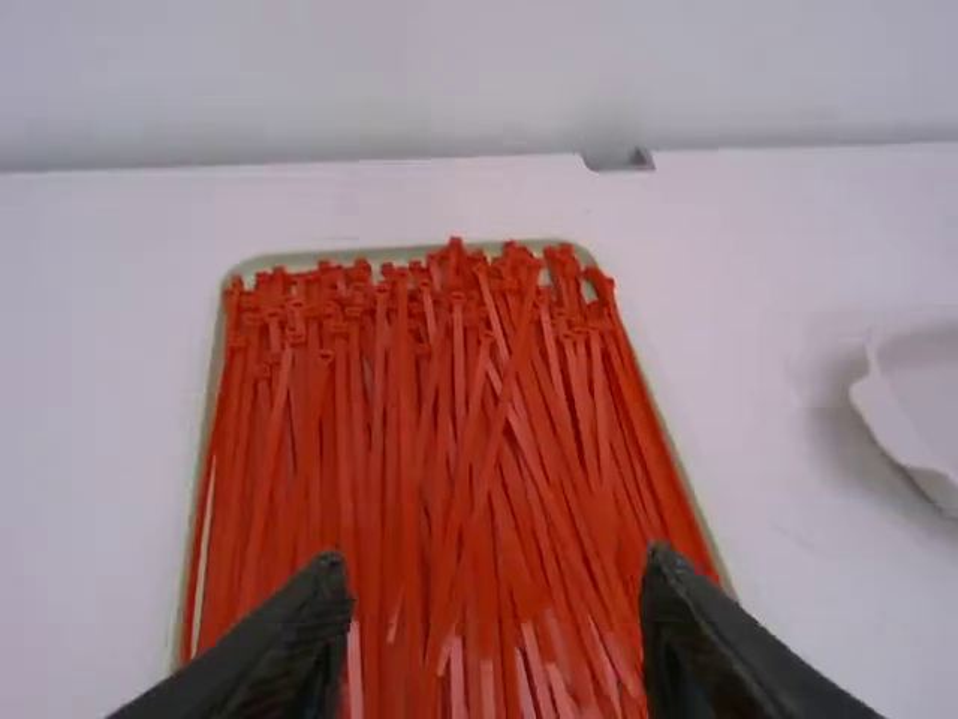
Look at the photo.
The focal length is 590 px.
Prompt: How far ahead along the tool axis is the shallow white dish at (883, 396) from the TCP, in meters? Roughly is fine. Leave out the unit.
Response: 0.22

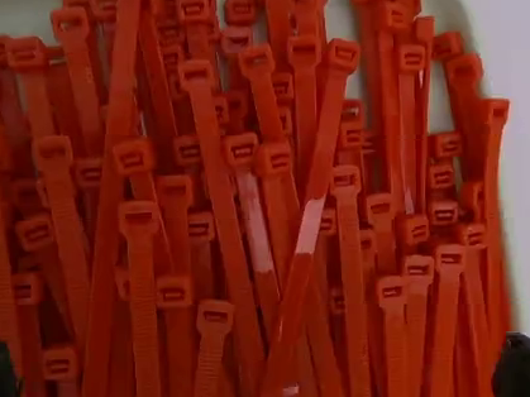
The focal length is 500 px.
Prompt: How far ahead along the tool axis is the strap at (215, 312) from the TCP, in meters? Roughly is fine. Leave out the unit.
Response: 0.03

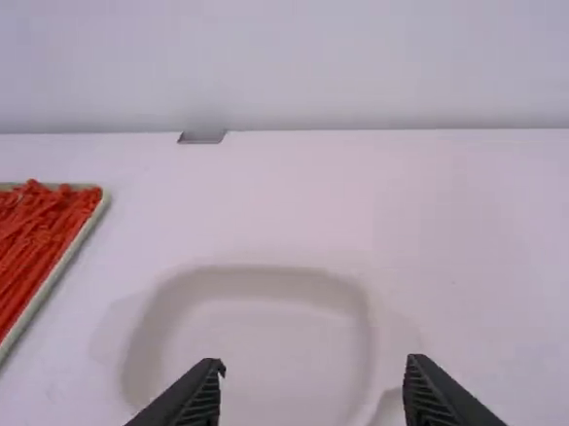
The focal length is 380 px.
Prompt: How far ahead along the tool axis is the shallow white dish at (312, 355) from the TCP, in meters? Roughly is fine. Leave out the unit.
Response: 0.16

